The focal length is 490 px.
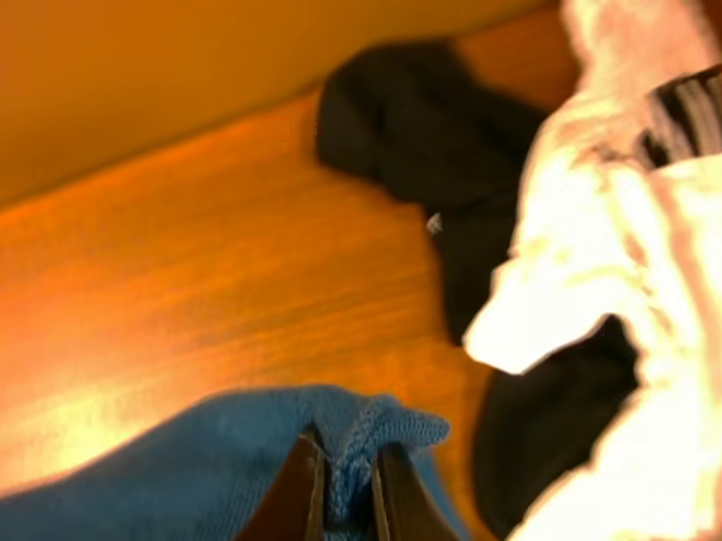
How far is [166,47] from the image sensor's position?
415 millimetres

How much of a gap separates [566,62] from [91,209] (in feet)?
1.701

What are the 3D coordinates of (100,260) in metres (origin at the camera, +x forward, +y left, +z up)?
(0.506, 0.274, 0.010)

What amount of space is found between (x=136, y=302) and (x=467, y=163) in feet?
1.136

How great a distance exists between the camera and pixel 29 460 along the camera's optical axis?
0.457 m

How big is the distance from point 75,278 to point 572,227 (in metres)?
0.481

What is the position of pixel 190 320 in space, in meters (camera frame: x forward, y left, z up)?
(0.469, 0.165, -0.049)

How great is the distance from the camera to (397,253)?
17.80 inches

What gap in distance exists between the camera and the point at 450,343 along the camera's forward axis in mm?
420

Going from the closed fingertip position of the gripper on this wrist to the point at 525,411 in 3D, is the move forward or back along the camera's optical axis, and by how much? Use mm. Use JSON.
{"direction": "forward", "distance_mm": 267}

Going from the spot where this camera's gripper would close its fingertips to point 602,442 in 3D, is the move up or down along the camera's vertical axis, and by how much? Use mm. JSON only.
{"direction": "down", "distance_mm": 85}

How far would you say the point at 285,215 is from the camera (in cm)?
48.3

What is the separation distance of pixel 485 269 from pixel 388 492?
1.170ft

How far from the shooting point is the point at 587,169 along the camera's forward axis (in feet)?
1.252

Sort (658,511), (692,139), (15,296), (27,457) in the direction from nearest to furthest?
(658,511) → (692,139) → (27,457) → (15,296)

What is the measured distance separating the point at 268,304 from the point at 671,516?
35.0cm

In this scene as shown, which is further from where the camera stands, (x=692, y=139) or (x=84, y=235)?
(x=84, y=235)

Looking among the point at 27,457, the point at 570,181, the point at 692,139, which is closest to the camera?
the point at 570,181

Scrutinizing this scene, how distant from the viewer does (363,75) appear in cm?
46.1

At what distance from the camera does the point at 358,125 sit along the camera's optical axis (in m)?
0.438

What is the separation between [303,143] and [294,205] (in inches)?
2.73

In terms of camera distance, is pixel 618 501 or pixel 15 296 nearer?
pixel 618 501

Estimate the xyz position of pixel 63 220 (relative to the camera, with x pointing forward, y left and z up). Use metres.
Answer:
(0.530, 0.327, 0.056)

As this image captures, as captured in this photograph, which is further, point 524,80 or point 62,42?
point 524,80

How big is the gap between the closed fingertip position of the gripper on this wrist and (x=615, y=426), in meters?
0.312

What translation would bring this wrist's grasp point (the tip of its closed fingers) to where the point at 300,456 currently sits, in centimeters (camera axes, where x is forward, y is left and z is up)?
(-1.9, 0.8, 0.5)

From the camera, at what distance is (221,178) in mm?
509
